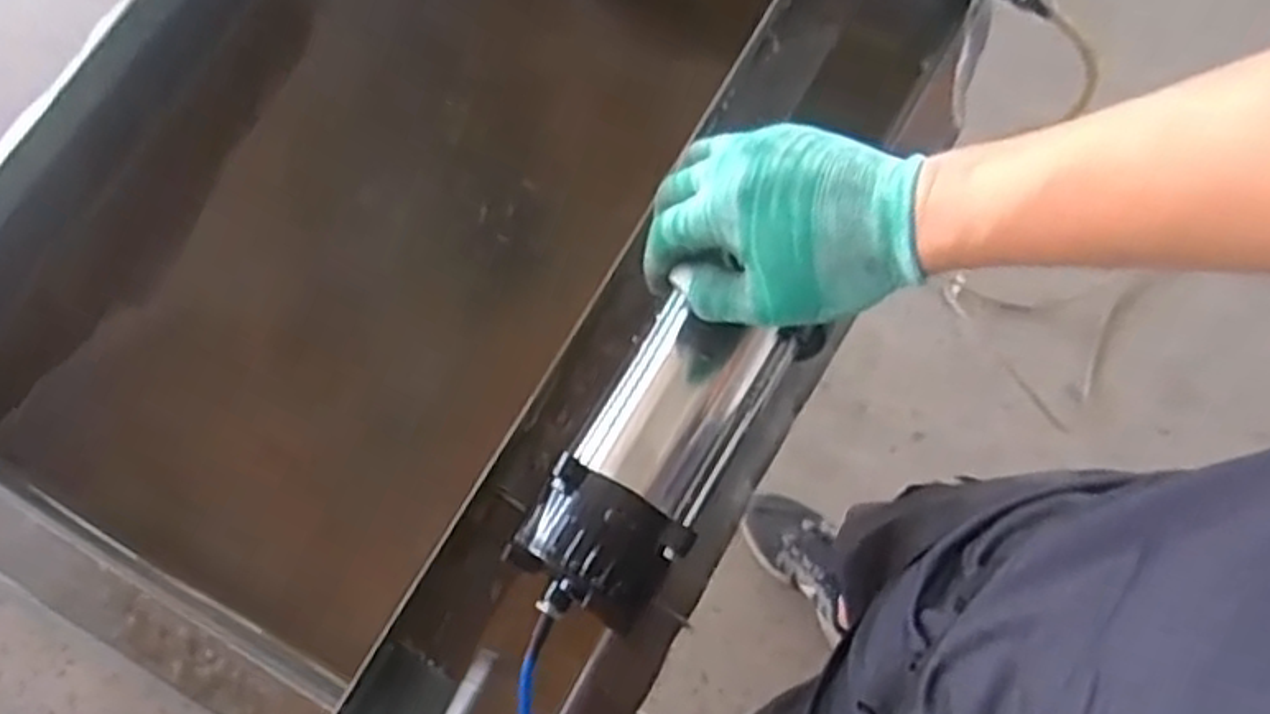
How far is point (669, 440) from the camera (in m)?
0.508
